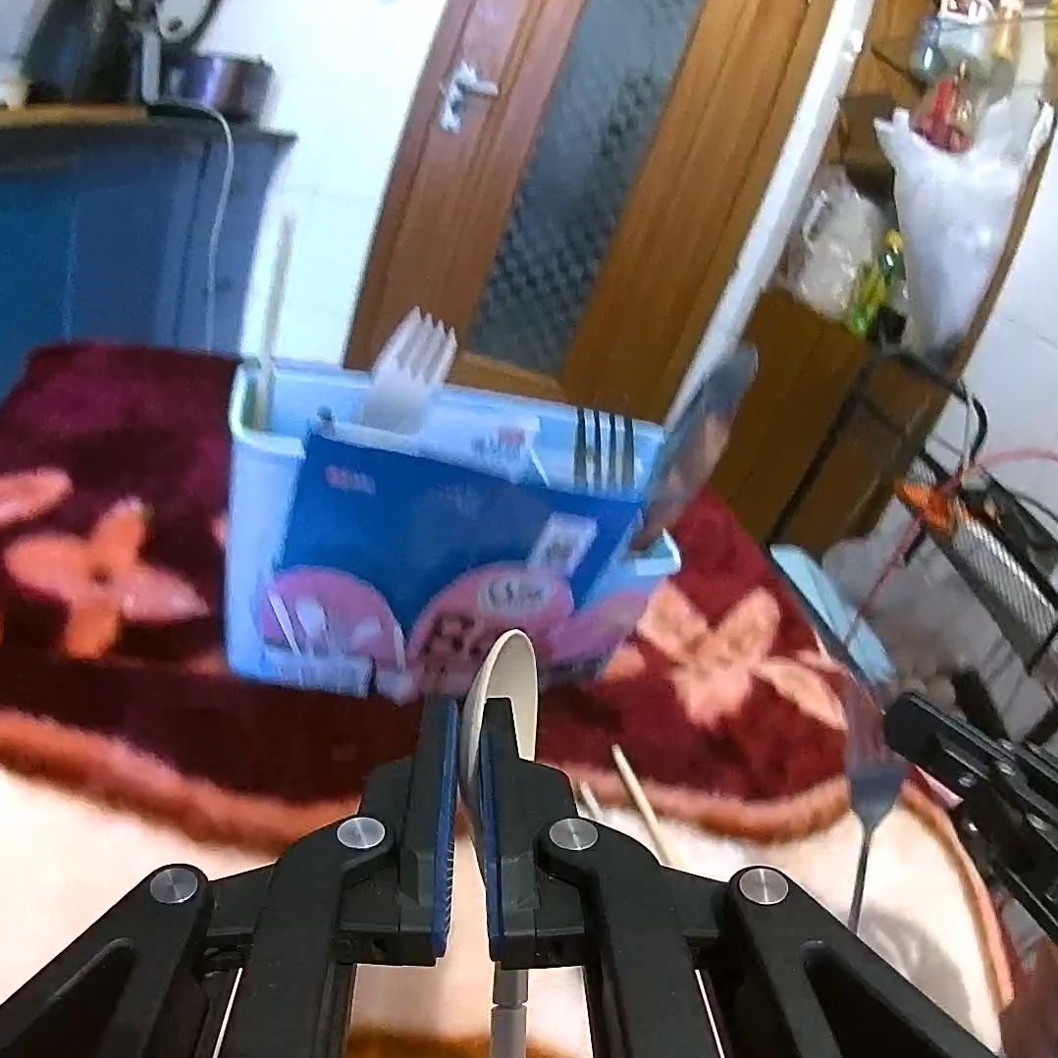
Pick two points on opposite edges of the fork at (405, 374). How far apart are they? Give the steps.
Real span ≈ 2.6 cm
Edges: (376, 359), (435, 389)
Span in the image = sqrt((435 - 376)^2 + (389 - 359)^2) = 66 px
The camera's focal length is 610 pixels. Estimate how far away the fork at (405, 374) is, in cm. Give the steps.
Distance from the camera = focal length * real span / span in the image = 610 * 2.6 / 66 = 24.0 cm
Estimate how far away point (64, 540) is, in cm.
25.0
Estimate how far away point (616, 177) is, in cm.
120.1
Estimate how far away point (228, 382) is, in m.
0.424
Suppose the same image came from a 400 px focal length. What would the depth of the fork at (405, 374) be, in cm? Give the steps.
Distance from the camera = focal length * real span / span in the image = 400 * 2.6 / 66 = 15.8 cm
